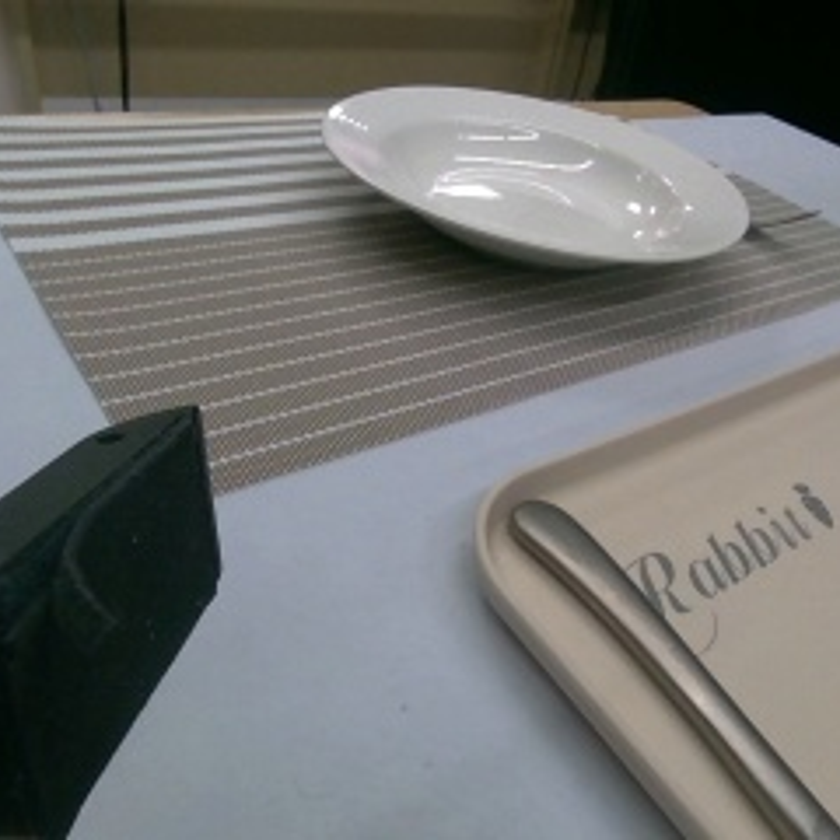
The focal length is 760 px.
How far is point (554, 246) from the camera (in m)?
0.301
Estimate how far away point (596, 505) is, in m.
0.231
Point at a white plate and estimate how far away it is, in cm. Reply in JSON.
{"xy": [554, 187], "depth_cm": 43.0}
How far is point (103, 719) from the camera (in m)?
0.068
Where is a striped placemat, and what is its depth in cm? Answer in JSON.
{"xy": [253, 295], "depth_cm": 29.2}
